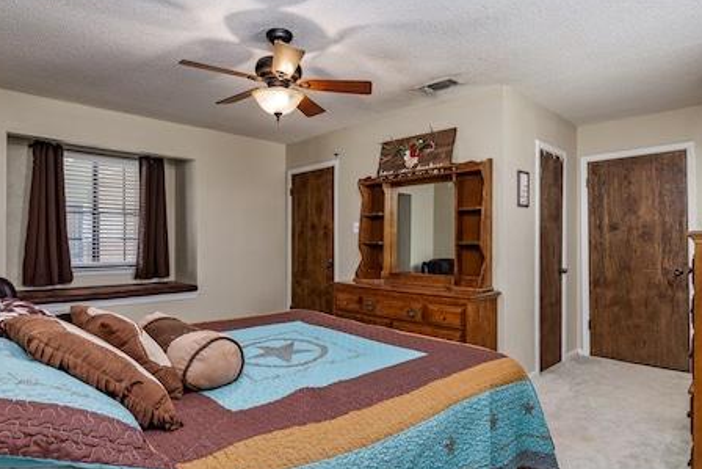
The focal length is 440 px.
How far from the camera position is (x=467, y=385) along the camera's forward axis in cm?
159

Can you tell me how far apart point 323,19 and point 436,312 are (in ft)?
7.36

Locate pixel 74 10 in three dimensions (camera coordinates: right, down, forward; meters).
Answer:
(-1.51, -1.22, 2.33)

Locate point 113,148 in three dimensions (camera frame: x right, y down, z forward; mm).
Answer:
(-2299, -830, 4135)

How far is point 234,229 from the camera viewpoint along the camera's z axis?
5.04 meters

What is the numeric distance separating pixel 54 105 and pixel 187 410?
12.0 feet

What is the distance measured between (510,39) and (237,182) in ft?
10.9

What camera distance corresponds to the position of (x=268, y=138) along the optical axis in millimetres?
5274

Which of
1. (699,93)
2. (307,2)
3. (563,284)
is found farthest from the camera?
(563,284)

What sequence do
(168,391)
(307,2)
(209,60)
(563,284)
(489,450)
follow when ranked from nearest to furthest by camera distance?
(168,391) → (489,450) → (307,2) → (209,60) → (563,284)

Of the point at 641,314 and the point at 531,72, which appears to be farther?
the point at 641,314

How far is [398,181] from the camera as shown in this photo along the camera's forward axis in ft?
14.0

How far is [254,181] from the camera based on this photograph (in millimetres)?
5261

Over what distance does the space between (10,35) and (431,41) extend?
257 centimetres

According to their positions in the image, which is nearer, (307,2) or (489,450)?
(489,450)

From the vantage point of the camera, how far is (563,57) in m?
3.04

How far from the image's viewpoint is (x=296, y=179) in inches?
214

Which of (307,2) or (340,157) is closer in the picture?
(307,2)

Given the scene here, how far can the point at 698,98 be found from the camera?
389 centimetres

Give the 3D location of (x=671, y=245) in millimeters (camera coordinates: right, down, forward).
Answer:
(3011, 107, 4245)

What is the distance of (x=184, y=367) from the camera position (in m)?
1.37

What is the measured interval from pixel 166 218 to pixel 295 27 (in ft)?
9.92

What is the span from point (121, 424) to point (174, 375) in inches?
17.4
